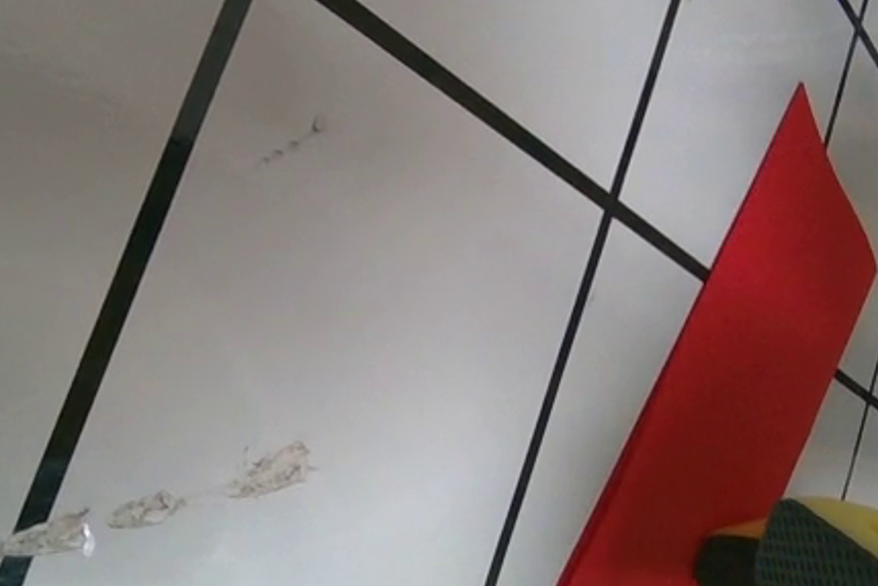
- the red strip distance from fingertips: 167 mm
- vertical error from the gripper's centerline to the tile at (359,285), wrist view: 6 mm up
- fingertips to the tile at (359,285) along approach axis: 46 mm
